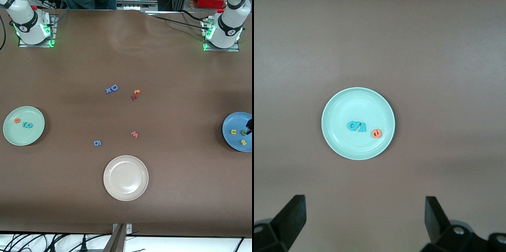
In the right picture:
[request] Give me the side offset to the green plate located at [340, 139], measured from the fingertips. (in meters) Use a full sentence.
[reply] Relative to the jaws, the side-to-side position of the green plate located at [340, 139] is 0.10 meters left.
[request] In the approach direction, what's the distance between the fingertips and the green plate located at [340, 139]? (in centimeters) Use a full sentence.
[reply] In the pointing direction, the distance still to close between the jaws and the green plate located at [340, 139] is 41 centimeters.
